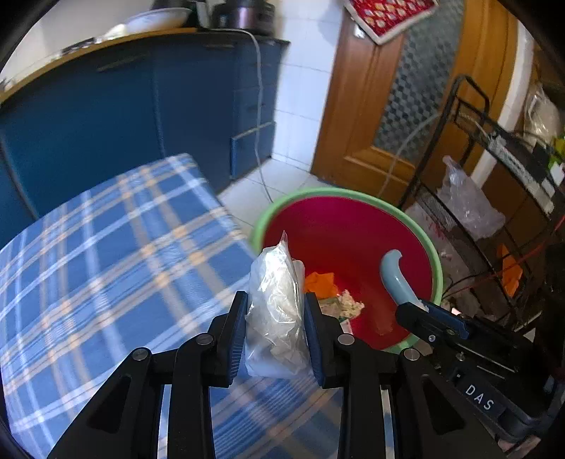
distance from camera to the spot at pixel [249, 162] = 1172 mm
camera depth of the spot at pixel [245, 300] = 106 mm
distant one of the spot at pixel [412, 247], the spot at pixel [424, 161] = the spot at pixel [424, 161]
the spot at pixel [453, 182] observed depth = 316 mm
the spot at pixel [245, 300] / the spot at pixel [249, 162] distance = 1176 mm
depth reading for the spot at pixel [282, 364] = 92 mm
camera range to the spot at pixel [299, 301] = 104 mm
